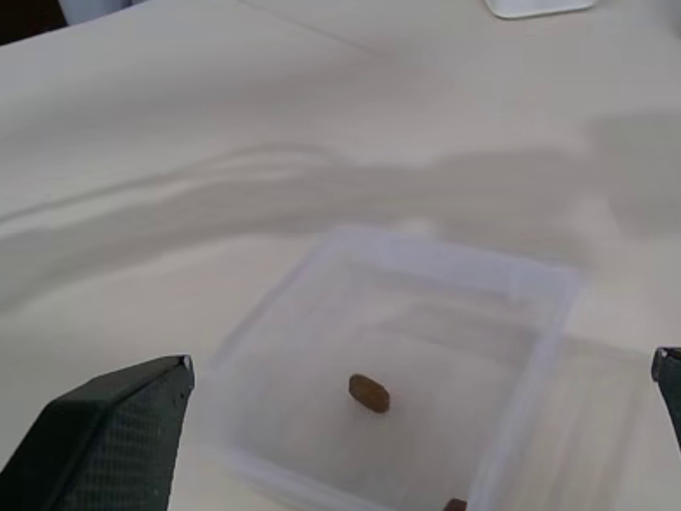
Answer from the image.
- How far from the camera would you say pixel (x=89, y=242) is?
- 38.2 centimeters.
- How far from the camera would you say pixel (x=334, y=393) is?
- 26.5 centimeters.
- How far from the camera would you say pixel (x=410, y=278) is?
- 31.5 centimeters.
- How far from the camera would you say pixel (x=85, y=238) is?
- 38.4 centimeters.
